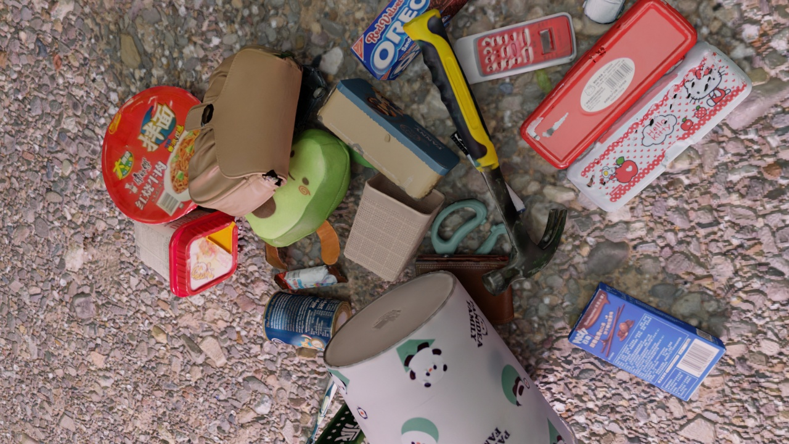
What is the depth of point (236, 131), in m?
0.633
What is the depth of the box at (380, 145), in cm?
69.4
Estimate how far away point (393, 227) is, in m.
0.684
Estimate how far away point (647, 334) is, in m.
0.682
